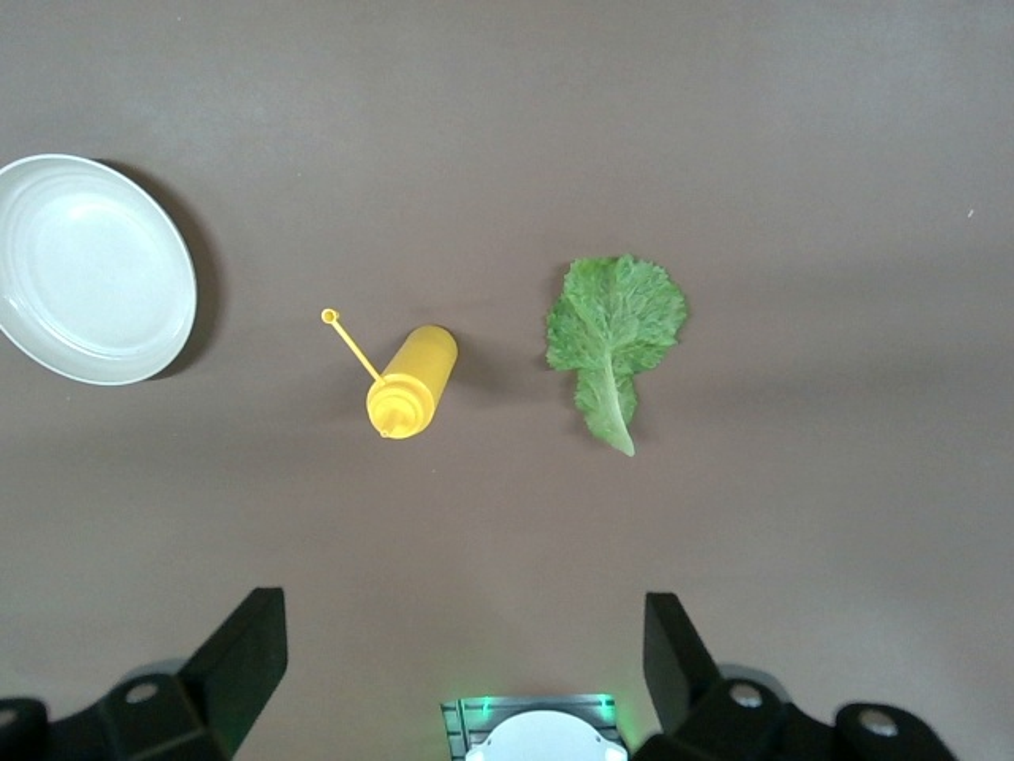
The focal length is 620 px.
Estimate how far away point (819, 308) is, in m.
0.529
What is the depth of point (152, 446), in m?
0.605
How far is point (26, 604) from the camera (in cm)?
68.0
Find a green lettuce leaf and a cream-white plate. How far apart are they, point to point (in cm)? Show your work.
Green lettuce leaf: pixel (613, 321), depth ≈ 51.9 cm
Cream-white plate: pixel (97, 268), depth ≈ 54.1 cm
Offset across the image ≈ 45.8 cm
Depth offset = 54.1 - 51.9 = 2.2 cm
Distance = √(offset across the image² + depth offset²) = √(45.8² + 2.2²) = 45.9 cm
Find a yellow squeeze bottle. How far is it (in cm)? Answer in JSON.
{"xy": [403, 397], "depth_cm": 41.2}
